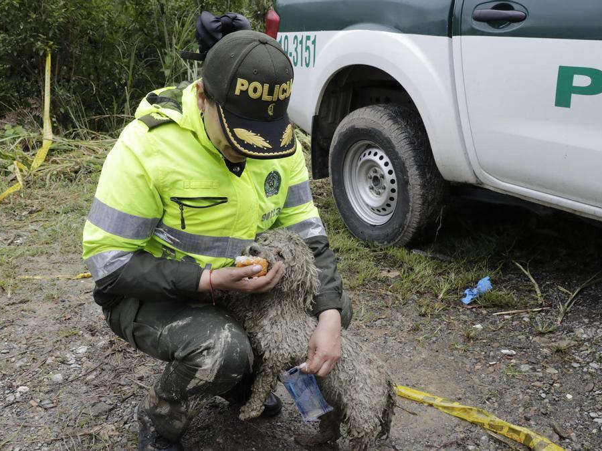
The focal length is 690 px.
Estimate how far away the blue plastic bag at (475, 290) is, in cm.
374.8
